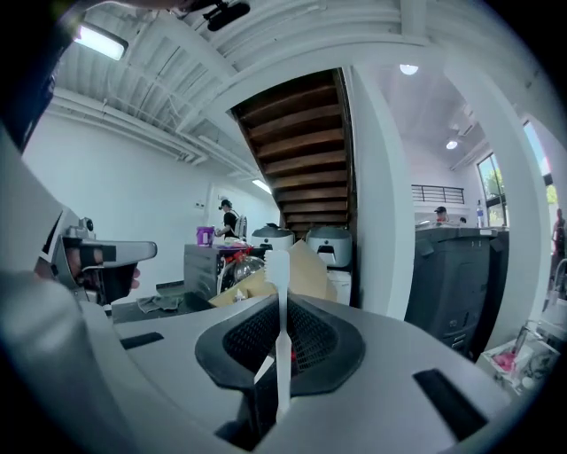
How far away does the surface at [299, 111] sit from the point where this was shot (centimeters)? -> 122.6 centimeters
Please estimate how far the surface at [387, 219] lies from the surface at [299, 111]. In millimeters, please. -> 1474 millimeters
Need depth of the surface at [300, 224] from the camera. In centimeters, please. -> 267.5 centimeters
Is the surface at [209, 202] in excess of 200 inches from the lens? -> no
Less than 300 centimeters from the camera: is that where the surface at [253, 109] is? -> yes
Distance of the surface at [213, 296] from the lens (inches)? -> 31.5 inches
